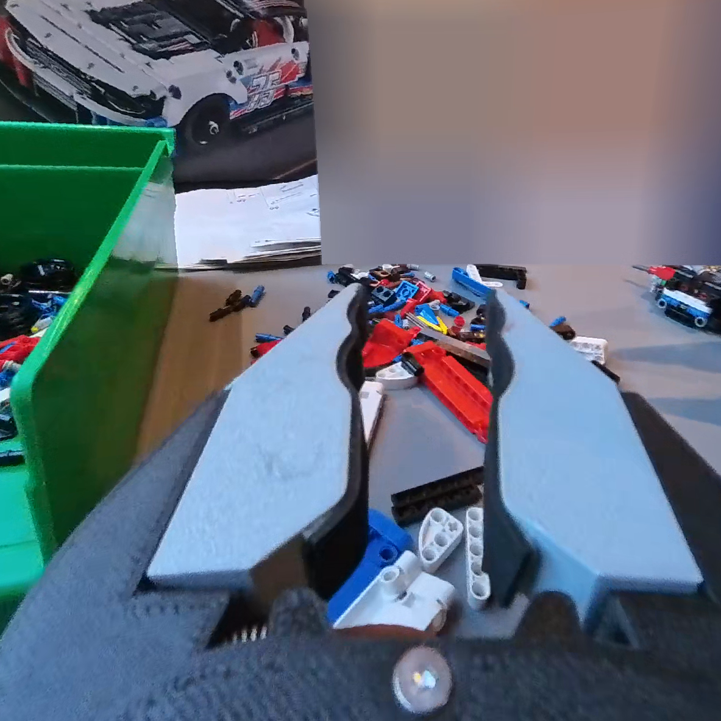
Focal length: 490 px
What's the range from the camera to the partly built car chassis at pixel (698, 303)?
Around 0.335 meters.

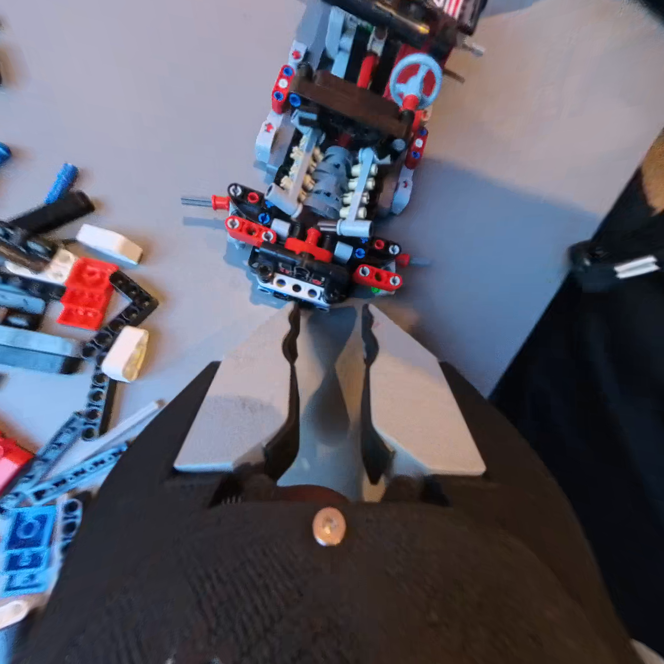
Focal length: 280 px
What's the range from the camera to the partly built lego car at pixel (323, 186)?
Around 0.132 meters.

